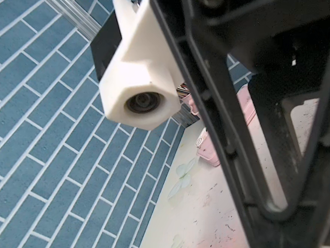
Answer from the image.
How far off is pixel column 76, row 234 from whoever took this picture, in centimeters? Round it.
58
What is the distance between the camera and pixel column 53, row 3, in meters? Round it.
0.78
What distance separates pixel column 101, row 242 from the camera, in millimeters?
605
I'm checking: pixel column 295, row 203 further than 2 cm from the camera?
Yes.
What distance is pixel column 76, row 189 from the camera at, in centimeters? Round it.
63
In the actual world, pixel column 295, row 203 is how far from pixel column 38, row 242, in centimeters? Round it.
60
